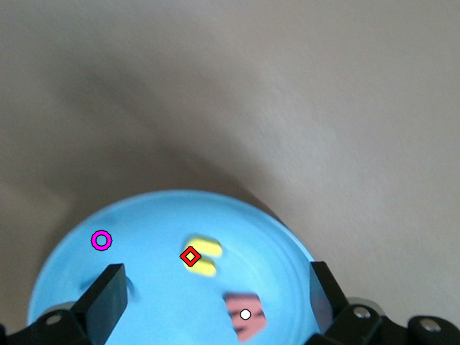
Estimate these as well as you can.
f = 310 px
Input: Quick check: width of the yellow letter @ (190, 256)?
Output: 22 mm
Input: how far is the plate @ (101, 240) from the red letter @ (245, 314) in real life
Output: 113 mm
